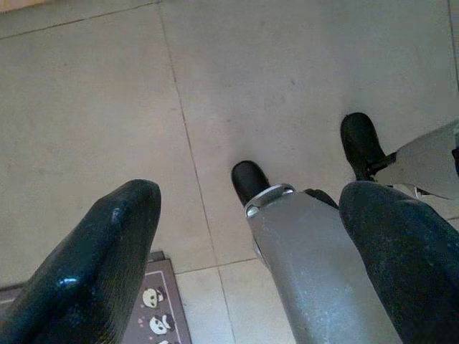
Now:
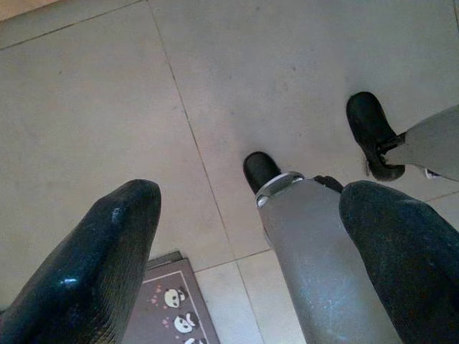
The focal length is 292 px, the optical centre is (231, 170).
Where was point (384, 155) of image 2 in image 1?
[374, 176]
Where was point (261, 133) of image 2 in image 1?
[255, 143]
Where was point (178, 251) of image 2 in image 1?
[161, 251]
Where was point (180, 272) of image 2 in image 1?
[161, 272]
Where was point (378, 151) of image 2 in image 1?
[368, 172]
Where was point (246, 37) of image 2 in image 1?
[249, 48]
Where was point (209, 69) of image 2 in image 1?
[210, 75]
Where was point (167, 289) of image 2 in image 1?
[146, 289]
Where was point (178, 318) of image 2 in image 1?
[154, 319]
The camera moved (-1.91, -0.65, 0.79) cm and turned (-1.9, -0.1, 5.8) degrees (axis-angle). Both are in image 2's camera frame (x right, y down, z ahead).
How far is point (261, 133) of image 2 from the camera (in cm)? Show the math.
Same point in image 1: (255, 143)
Lens distortion: small
Without the rotation = (255, 143) rotated by (1.9, 0.1, -5.8) degrees = (252, 131)
Disparity in x = 252 - 261 = -9 px, too small to triangulate
Depth: about 61.6 cm
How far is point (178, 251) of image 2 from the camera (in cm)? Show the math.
Same point in image 1: (161, 251)
Lens distortion: small
Without the rotation = (161, 251) rotated by (1.9, 0.1, -5.8) degrees = (170, 247)
Disparity in x = 170 - 178 = -8 px, too small to triangulate
Depth: about 65.6 cm
